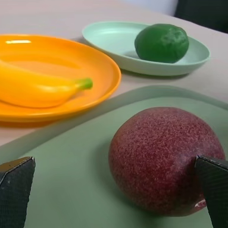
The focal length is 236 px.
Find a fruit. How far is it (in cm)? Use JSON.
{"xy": [165, 158], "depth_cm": 11.3}
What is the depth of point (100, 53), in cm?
30.5
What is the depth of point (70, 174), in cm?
16.0
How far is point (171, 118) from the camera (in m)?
0.128
